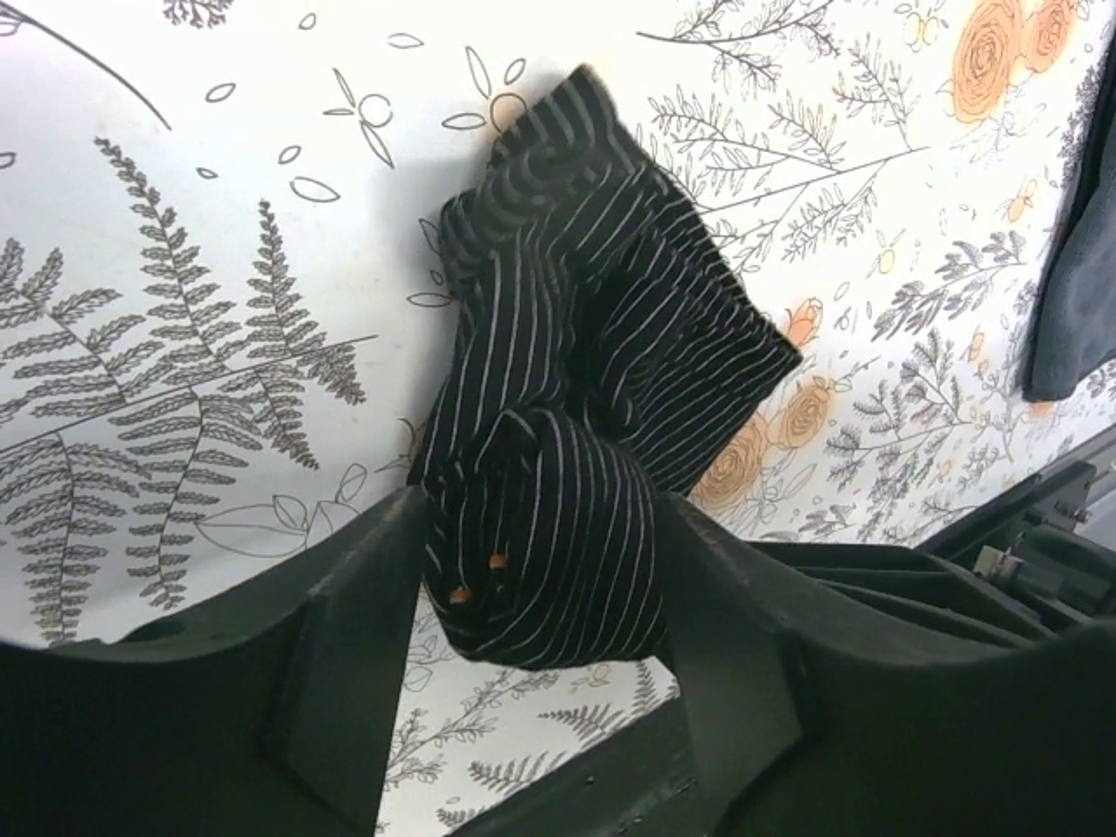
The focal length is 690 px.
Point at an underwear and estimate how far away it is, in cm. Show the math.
Location: (593, 351)
Endpoints: (446, 636), (672, 182)
Apparent span = √((672 - 446)² + (636 - 182)²) = 507 px
True span ≈ 13.0 cm
Distance from the camera = focal length · true span / apparent span = 690 · 13.0 / 507 = 17.7 cm
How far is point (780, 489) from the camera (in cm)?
27.4
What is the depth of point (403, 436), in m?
0.173
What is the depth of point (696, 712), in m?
0.110
